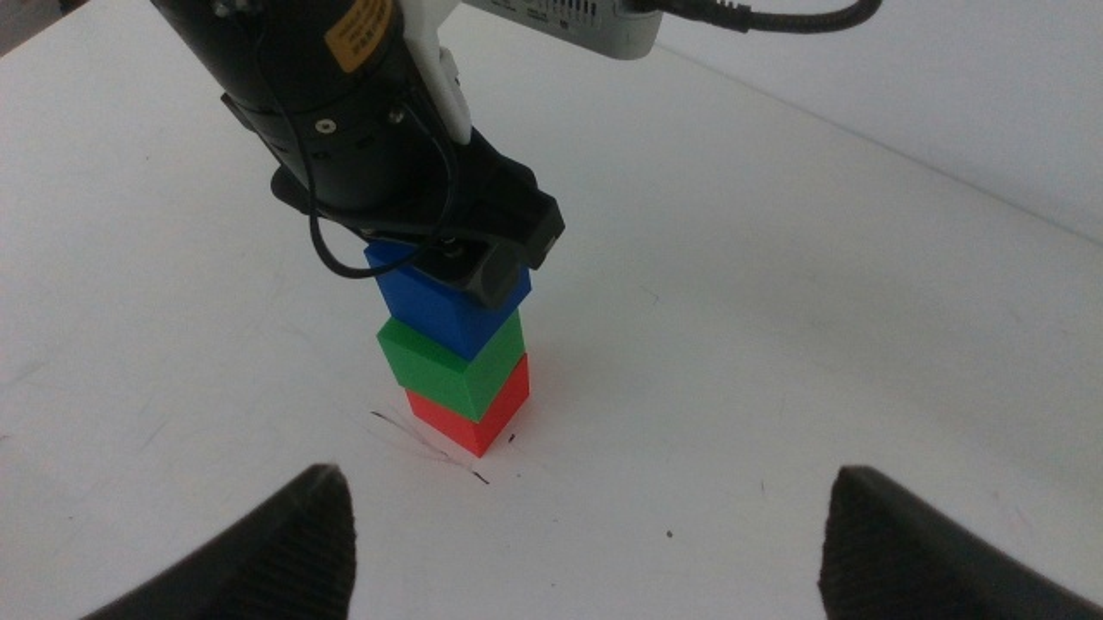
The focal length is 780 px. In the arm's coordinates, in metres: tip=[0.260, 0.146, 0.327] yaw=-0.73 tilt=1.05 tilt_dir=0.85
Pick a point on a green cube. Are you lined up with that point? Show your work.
Green cube: at (457, 381)
Going straight down, the gripper lands: below the image
Gap right in the image ≈ -0.054 m
Gap up in the image ≈ 0.165 m
Image right, in the arm's axes = (cos(yaw), sin(yaw)) = (cos(-0.73), sin(-0.73)) = (0.745, -0.667)
Image up, in the arm's axes = (-sin(yaw), cos(yaw)) = (0.667, 0.745)
Move = gap right · image right + gap up · image up = -0.054 · (0.745, -0.667) + 0.165 · (0.667, 0.745) = (0.070, 0.159) m
Goal = tip + move = (0.260, 0.146) + (0.070, 0.159) = (0.330, 0.305) m
Length of the move = √(0.070² + 0.159²) = 0.174 m
Lined up (within 0.02 m)? 0.174 ≥ 0.02, so no
